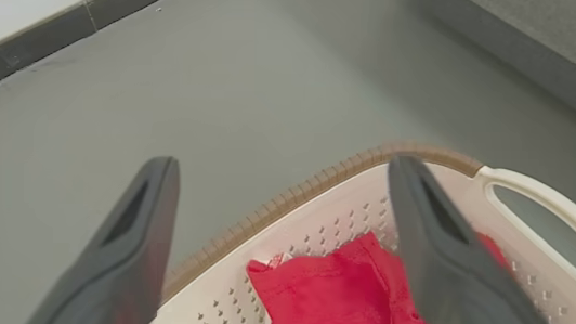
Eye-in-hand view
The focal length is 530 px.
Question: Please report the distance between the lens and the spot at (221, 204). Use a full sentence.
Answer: The spot at (221, 204) lies at roughly 51.3 cm from the camera.

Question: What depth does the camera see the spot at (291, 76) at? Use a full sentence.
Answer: From where the picture was taken, the spot at (291, 76) is about 60.5 cm away.

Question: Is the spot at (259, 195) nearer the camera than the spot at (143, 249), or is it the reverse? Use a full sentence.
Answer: Of the spot at (259, 195) and the spot at (143, 249), the lower depth value goes to the spot at (143, 249).

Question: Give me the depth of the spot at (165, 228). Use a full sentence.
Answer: The spot at (165, 228) has a depth from the camera of 9.2 cm.

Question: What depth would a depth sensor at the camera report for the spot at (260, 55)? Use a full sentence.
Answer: In this image, the depth of the spot at (260, 55) is roughly 62.5 cm.

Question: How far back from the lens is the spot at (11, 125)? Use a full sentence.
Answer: The range from the camera to the spot at (11, 125) is 58.6 cm.

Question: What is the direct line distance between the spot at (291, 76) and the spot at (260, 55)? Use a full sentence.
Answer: In the real scene, the spot at (291, 76) and the spot at (260, 55) are separated by 5.2 cm, point to point.

